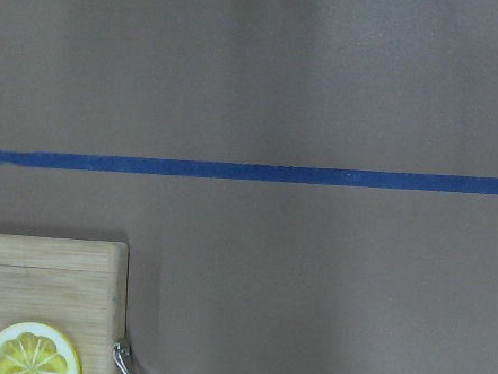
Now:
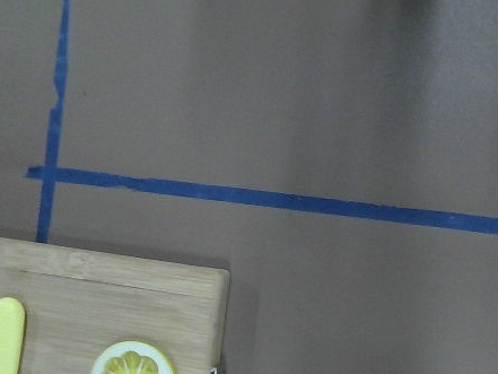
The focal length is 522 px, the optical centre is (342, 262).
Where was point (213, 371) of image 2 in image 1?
[116, 345]
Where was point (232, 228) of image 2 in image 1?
[126, 198]
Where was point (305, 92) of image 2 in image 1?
[192, 52]
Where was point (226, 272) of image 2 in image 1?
[122, 245]
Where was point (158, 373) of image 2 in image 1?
[57, 352]
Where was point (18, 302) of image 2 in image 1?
out of view
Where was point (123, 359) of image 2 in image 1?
[19, 342]
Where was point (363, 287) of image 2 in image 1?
[265, 250]
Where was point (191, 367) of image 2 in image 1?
[92, 344]
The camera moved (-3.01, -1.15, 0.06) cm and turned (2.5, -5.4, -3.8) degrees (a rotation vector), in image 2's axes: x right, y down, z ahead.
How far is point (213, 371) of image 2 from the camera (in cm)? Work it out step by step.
In image 1: (116, 345)
Lens distortion: small
With the camera's turn undone = (116, 345) rotated by (-2.5, 5.4, 3.8) degrees = (165, 352)
Shift in x = 165 - 213 = -48 px
Pixels from centre = 165 - 342 = -177 px
Depth = (focal length * move right - pixels from centre * move ahead) / shift = (522 * (-3.01) - (-177) * 0.06) / (-48) = (-1571.22 - (-10.62)) / (-48) = -1560.6 / (-48) = 32.5 cm
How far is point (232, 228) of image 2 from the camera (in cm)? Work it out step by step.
In image 1: (126, 198)
Lens distortion: small
With the camera's turn undone = (126, 198) rotated by (-2.5, 5.4, 3.8) degrees = (186, 211)
Shift in x = 186 - 232 = -46 px
Pixels from centre = 186 - 342 = -156 px
Depth = (focal length * move right - pixels from centre * move ahead) / shift = (522 * (-3.01) - (-156) * 0.06) / (-46) = (-1571.22 - (-9.36)) / (-46) = -1561.86 / (-46) = 34.0 cm
